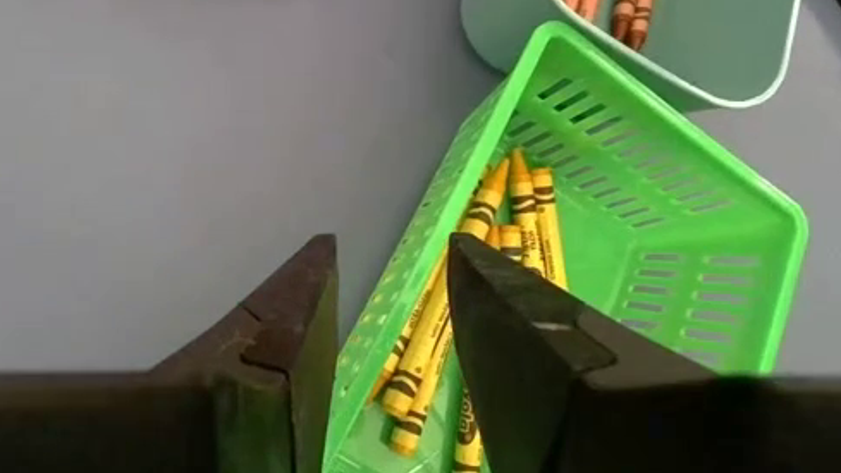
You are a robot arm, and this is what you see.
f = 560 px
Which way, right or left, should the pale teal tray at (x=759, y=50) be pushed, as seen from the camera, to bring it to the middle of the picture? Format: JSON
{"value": "left"}
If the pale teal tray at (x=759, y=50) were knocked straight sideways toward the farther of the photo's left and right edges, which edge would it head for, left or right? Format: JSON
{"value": "left"}
